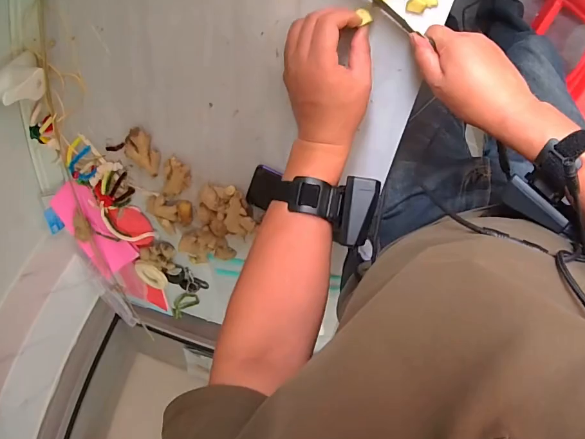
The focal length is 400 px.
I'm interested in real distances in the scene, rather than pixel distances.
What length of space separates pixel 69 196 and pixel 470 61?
720mm

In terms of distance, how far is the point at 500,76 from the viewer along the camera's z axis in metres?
0.307

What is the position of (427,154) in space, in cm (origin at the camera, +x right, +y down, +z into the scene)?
(21.0, -10.5, 59.4)

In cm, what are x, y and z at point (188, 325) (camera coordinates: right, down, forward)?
(-26.6, 25.0, 92.3)

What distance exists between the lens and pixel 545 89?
509 millimetres

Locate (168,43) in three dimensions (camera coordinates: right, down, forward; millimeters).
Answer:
(-177, -220, 465)

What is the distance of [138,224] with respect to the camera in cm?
71.0

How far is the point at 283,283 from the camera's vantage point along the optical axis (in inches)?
14.17

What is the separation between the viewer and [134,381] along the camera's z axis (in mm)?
1011

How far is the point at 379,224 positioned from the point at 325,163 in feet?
0.531

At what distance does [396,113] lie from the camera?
439 millimetres

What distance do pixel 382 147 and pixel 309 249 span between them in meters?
0.176

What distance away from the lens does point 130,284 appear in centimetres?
87.9

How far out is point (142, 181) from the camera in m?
0.632

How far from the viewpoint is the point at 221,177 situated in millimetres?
578
